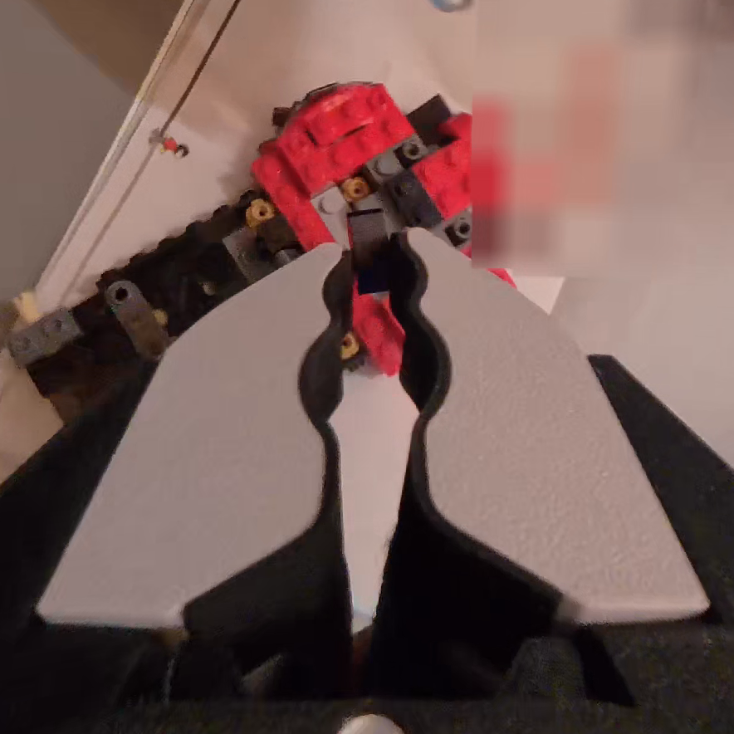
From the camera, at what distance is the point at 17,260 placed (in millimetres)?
178

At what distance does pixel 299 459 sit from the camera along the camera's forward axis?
8.1 cm

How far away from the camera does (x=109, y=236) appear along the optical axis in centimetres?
18.0

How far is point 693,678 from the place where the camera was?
2.39 inches

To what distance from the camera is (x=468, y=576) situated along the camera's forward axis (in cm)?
7.1

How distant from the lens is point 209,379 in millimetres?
92

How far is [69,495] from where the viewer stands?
3.07 inches

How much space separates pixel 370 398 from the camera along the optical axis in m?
0.188
